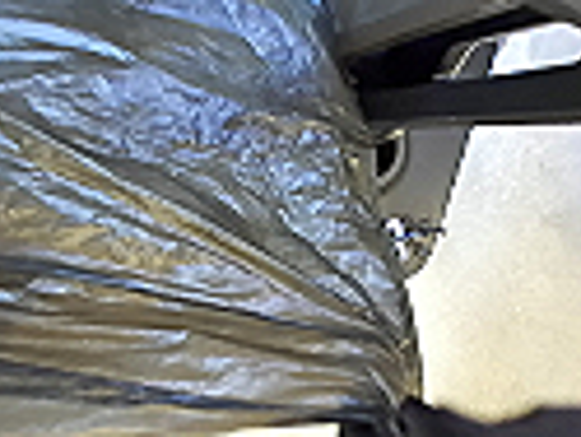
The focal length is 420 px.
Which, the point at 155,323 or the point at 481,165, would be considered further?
the point at 481,165

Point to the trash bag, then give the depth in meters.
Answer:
(169, 202), 0.125 meters

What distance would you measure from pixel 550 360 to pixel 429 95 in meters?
1.43

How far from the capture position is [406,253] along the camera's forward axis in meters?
0.52

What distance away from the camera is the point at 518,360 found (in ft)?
4.03

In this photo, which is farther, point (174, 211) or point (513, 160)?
point (513, 160)

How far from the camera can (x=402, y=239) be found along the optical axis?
0.51m

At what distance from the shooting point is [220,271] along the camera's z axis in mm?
127

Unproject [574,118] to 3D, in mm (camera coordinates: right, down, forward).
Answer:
(106, -38, 155)

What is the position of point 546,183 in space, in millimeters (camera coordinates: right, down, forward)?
(688, -94, 1116)

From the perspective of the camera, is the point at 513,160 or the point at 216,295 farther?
the point at 513,160

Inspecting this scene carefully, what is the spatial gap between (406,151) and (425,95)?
13.19 inches

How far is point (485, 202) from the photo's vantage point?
1040 millimetres

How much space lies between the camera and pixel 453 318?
107.6cm

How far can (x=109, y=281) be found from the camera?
0.12m

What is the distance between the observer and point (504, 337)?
1.18 m

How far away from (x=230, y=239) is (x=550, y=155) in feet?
3.99
